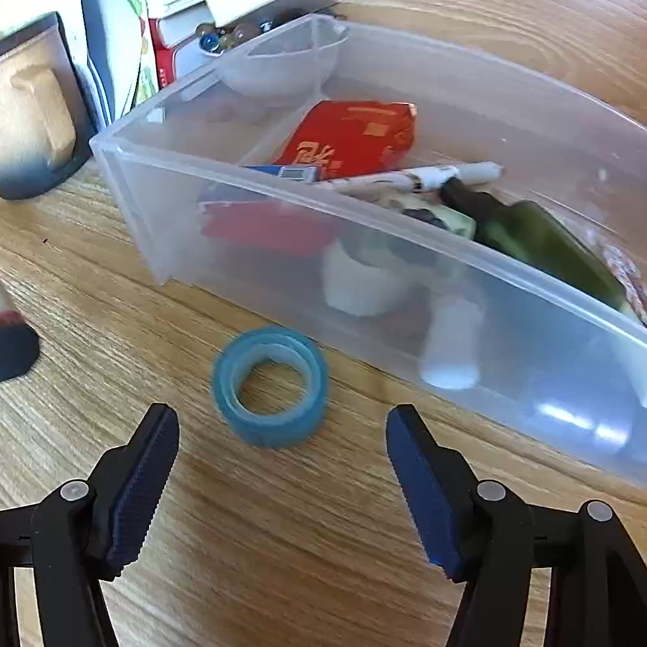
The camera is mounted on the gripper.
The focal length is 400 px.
[request] For an observer opposite the camera and looking at it, does the dark green bottle seen at 520,230 appear to the left of the blue tape roll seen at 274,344?
[reply] yes
[request] After turning the image 90 degrees counterclockwise, is the blue tape roll above or below the dark green bottle seen at 520,230?
[reply] below
[request] After exchanging the positions of the red packet seen at 342,138 and the dark green bottle seen at 520,230, would the camera see the dark green bottle seen at 520,230 as the nearer of the two?
[reply] no
[request] If you set aside whichever of the dark green bottle seen at 520,230 and the red packet seen at 342,138 is farther from the camera, is the red packet seen at 342,138 what remains?
[reply] no
